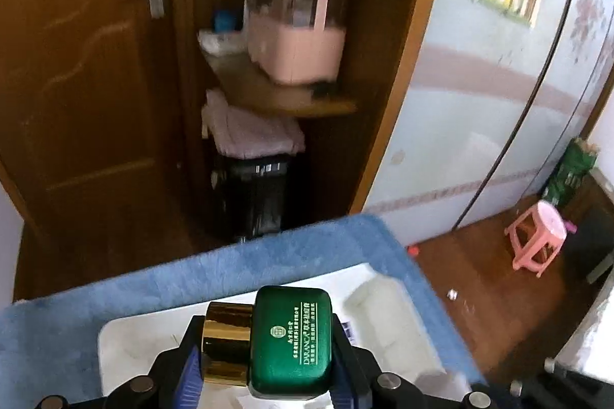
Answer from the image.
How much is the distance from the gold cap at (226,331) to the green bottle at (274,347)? ~1.7 cm
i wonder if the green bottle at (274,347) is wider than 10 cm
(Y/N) N
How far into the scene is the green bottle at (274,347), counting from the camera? ~9.5 cm
